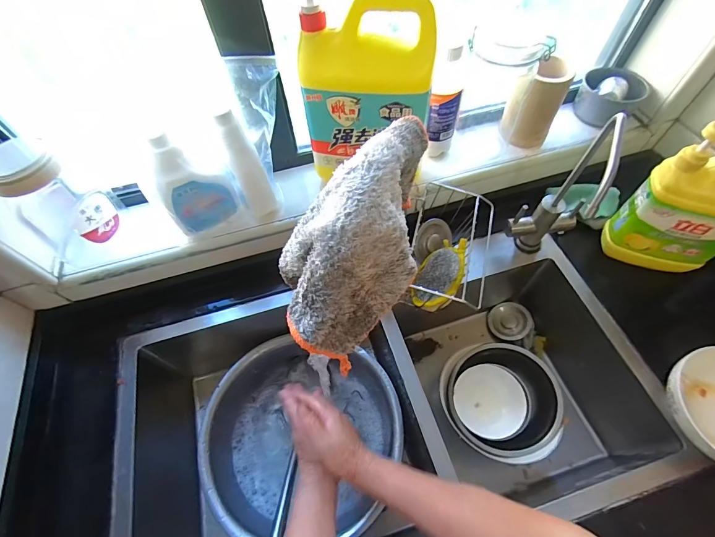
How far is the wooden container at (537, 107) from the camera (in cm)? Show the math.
Edges: (556, 55), (513, 146)
True size: about 17.1 cm
Size in pixels = sqrt((556 - 513)^2 + (146 - 55)^2) = 101 px
Focal length: about 350 px
Depth = focal length * true size / size in pixels = 350 * 17.1 / 101 = 59.3 cm
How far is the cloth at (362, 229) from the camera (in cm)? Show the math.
Edges: (427, 133), (288, 330)
True size: about 20.2 cm
Size in pixels = sqrt((427 - 288)^2 + (330 - 133)^2) = 241 px
Depth = focal length * true size / size in pixels = 350 * 20.2 / 241 = 29.3 cm
